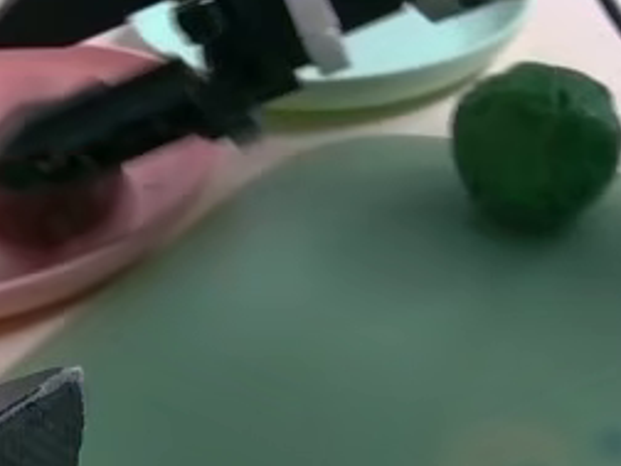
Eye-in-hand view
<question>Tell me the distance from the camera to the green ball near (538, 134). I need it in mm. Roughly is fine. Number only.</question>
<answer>317</answer>
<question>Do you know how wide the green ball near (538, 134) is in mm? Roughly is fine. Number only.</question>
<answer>55</answer>
